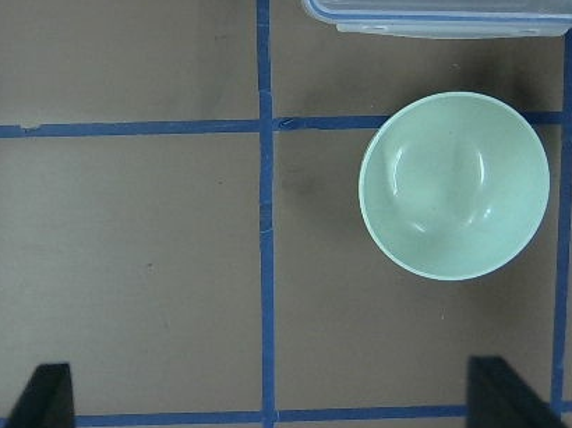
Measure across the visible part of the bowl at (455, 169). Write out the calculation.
Real size ≈ 13.5 cm
Edge pixels: (454, 92), (454, 279)
Size in pixels = 279 − 92 = 187 px
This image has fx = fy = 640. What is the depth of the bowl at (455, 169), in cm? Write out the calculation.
Depth = focal length × real size ÷ size in pixels = 640 × 13.5 ÷ 187 = 46.2 cm
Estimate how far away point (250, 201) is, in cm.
50.9
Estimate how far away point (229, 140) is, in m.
0.504
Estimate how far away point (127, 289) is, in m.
0.515
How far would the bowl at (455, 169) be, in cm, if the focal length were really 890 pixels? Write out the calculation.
Depth = focal length × real size ÷ size in pixels = 890 × 13.5 ÷ 187 = 64.3 cm
